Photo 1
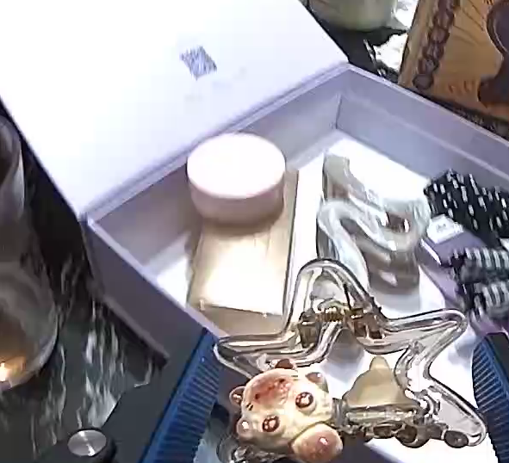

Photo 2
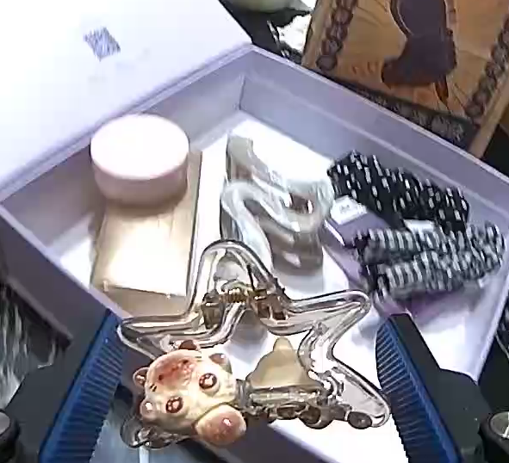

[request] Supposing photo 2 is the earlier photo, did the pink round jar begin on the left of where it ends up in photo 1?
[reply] yes
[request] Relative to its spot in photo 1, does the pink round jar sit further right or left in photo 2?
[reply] left
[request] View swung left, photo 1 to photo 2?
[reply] no
